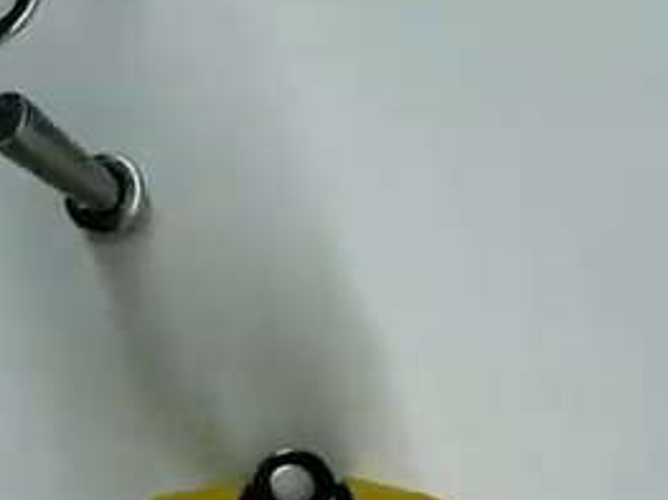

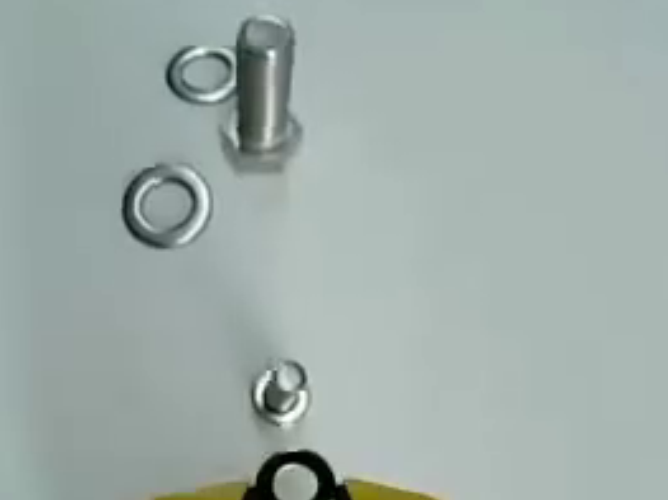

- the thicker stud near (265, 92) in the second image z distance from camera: 17.9 centimetres
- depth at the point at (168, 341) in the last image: 19.1 centimetres
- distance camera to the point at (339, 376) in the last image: 19.6 centimetres
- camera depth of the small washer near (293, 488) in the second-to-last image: 12.2 centimetres
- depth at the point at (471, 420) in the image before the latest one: 13.0 centimetres
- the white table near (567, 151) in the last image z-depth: 25.0 centimetres
